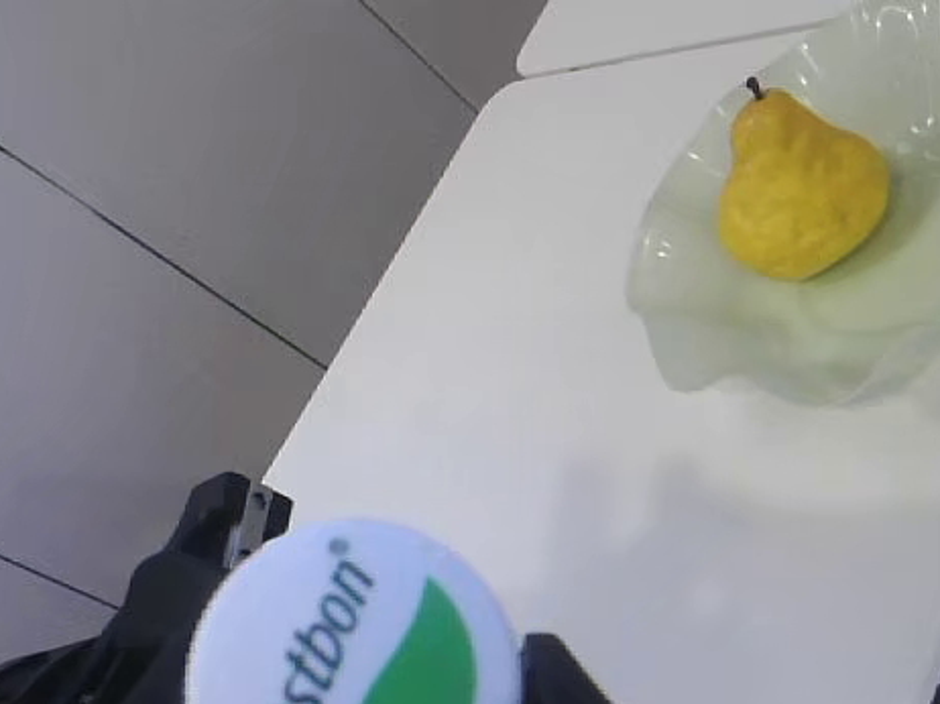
### If this image were projected onto a thin screen and watched from behind the screen, would the pear appear to the left or right of the cap seen at (361, 684)?
left

### As a diptych made by cutting this image in two, which panel shows the part of the plate seen at (729, 338), left or right?
right

### Were the photo printed and hung upside down on a wall, which of the pear or the cap seen at (361, 684) would be seen nearer the floor?
the pear

### Say someone nudges the pear straight away from the middle of the picture. Would it slide left or right?
right

### Suppose scene points in front of the lens get negative z values. Which object's z is the maximum of the two, the cap seen at (361, 684) or the pear?
the cap

